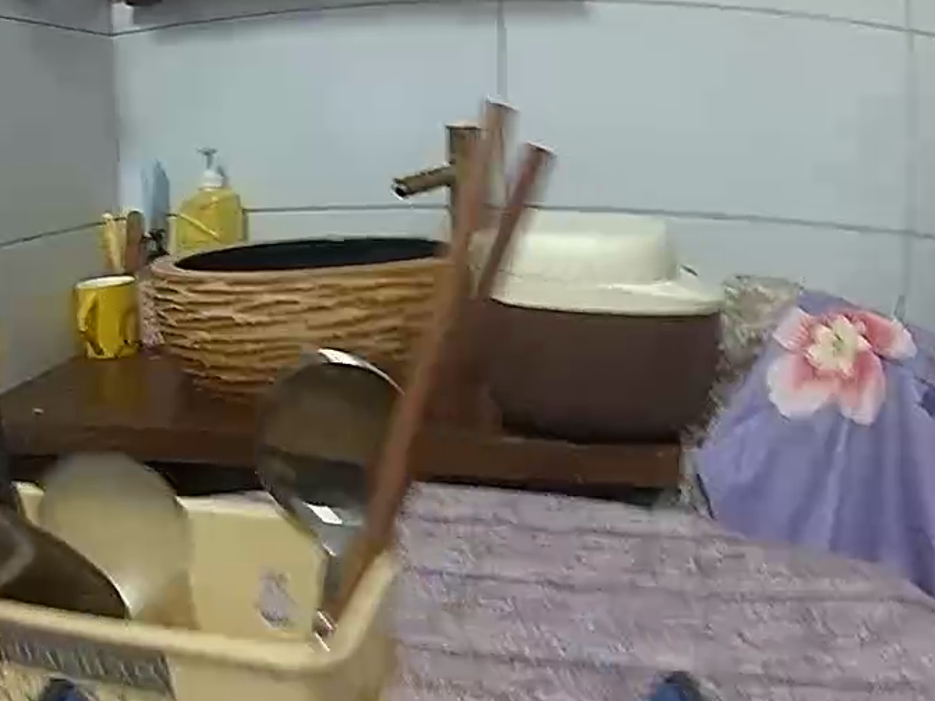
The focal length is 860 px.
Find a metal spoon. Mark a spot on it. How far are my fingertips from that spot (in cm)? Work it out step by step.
Where the fingertips would meet: at (376, 695), depth ≈ 12.9 cm
Metal spoon: at (323, 418), depth ≈ 21.7 cm
Ahead = object depth - fingertip depth = 21.7 - 12.9 = 8.8 cm
Right of the fingertips ≈ -1.2 cm
Down from the fingertips ≈ -4.7 cm
Distance = √(ahead² + right² + down²) = √(8.8² + (-1.2)² + (-4.7)²) = 10.0 cm
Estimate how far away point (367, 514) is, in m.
0.22
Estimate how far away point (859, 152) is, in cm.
100.2
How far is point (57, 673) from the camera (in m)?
0.20
